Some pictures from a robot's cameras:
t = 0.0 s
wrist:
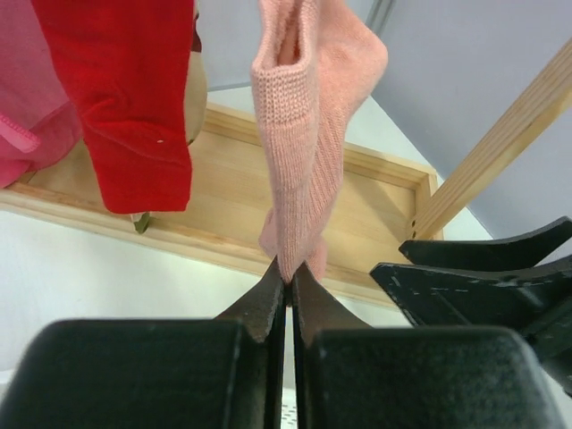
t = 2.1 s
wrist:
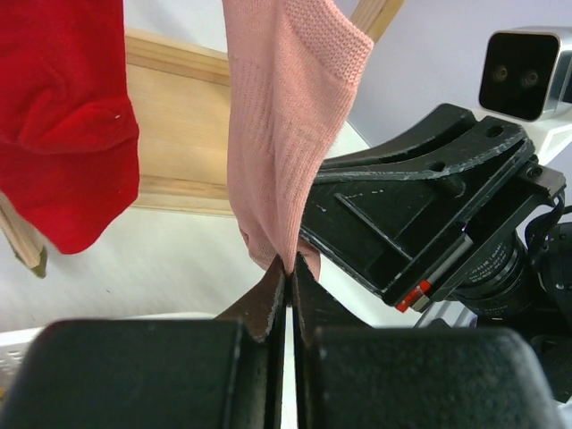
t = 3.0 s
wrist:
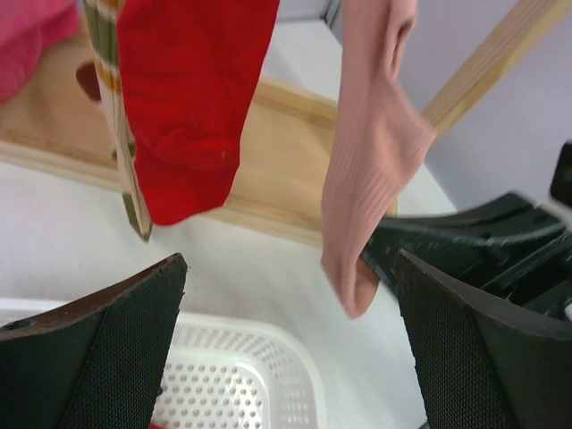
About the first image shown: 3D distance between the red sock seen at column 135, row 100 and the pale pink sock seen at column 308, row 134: 7.2 inches
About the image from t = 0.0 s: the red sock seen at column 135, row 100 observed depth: 8.9 inches
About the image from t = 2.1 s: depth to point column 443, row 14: 19.3 inches
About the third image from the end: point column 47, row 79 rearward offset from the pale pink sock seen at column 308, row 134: 11.3 inches
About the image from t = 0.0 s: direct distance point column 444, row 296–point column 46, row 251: 16.9 inches
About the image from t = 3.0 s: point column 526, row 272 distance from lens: 7.7 inches
